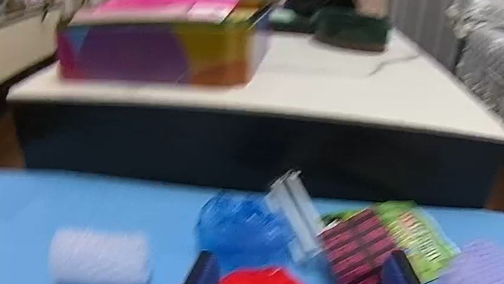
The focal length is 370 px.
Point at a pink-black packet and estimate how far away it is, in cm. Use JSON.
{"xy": [360, 262], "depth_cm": 26.8}
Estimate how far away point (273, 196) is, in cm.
35.7
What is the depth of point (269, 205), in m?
0.362
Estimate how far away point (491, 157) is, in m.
0.359
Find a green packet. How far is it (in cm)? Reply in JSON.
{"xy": [417, 238], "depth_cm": 33.5}
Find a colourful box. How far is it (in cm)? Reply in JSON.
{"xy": [160, 44], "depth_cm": 34.3}
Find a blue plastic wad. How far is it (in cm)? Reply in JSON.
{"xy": [237, 226], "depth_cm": 27.5}
